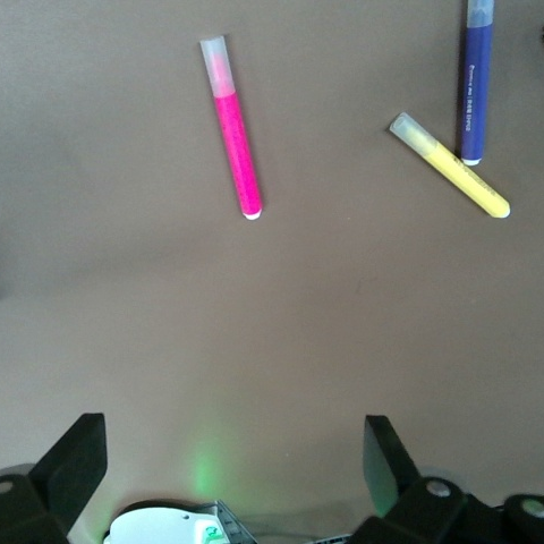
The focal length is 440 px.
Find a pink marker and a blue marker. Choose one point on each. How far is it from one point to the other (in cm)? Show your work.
Pink marker: pixel (212, 48), depth ≈ 28.5 cm
Blue marker: pixel (479, 19), depth ≈ 27.6 cm
Gap across the image ≈ 17.1 cm
Depth gap = 28.5 - 27.6 = 0.9 cm
Straight-line distance = sqrt(gap across the image^2 + depth gap^2) = sqrt(17.1^2 + 0.9^2) = 17.1 cm
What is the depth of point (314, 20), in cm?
28.2
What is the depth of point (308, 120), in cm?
32.0
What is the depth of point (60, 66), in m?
0.290
